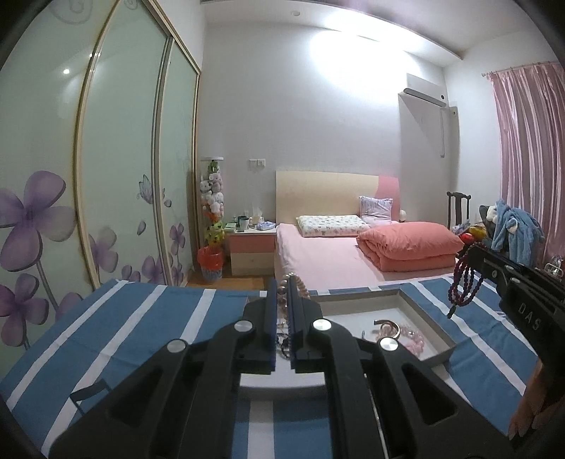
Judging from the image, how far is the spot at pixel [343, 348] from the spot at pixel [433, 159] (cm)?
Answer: 316.5 centimetres
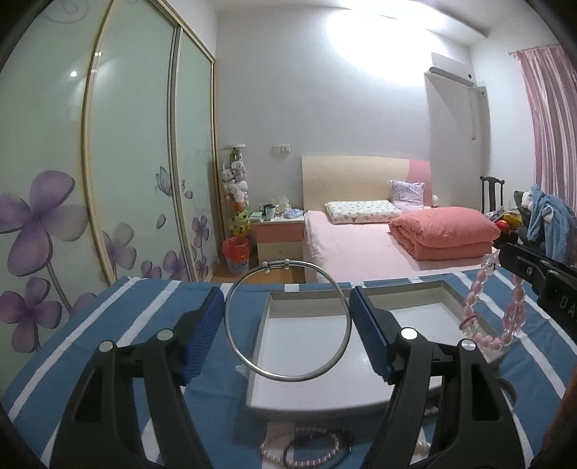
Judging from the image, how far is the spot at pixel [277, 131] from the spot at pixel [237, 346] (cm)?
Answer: 212.4 centimetres
